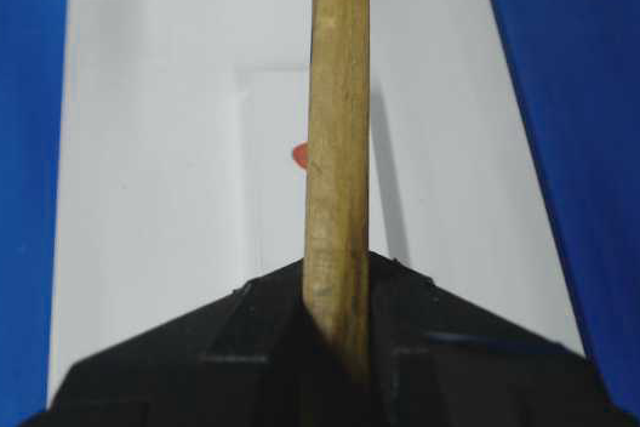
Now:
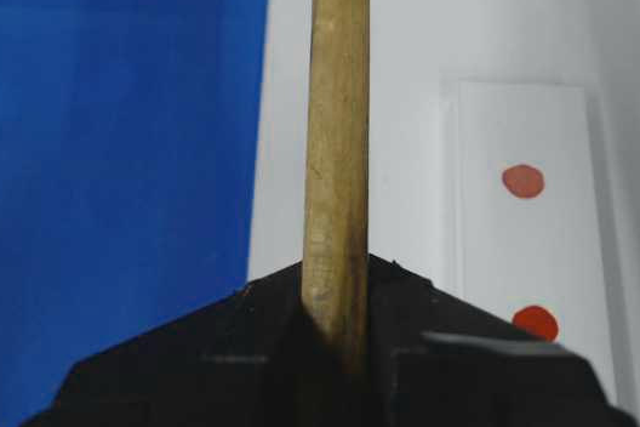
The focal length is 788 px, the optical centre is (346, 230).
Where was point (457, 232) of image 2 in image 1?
[254, 207]
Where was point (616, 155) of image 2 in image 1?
[401, 132]
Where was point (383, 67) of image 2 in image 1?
[182, 64]
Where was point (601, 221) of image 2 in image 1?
[391, 191]
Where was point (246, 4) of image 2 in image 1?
[45, 10]
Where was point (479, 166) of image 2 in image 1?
[273, 147]
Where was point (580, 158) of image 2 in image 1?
hidden
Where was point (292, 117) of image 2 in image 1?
[94, 114]
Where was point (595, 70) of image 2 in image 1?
[380, 58]
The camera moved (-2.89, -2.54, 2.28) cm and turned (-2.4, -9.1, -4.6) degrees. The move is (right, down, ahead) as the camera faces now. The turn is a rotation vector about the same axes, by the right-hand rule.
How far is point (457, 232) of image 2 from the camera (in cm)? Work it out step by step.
Match in image 1: (254, 207)
Lens distortion: small
Corrected for the turn = (254, 207) rotated by (2.4, 9.1, 4.6) degrees = (383, 172)
Disparity in x = 383 - 457 = -74 px
Pixels from centre = 383 - 346 = 37 px
Depth = (focal length * move right - pixels from centre * move ahead) / disparity = (788 * (-2.89) - 37 * 2.28) / (-74) = (-2277.32 - 84.36) / (-74) = -2361.68 / (-74) = 31.9 cm
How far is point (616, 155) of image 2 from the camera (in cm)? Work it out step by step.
Match in image 1: (401, 132)
Lens distortion: small
Corrected for the turn = (401, 132) rotated by (2.4, 9.1, 4.6) degrees = (539, 105)
Disparity in x = 539 - 616 = -77 px
Pixels from centre = 539 - 346 = 193 px
Depth = (focal length * move right - pixels from centre * move ahead) / disparity = (788 * (-2.89) - 193 * 2.28) / (-77) = (-2277.32 - 440.04) / (-77) = -2717.36 / (-77) = 35.3 cm
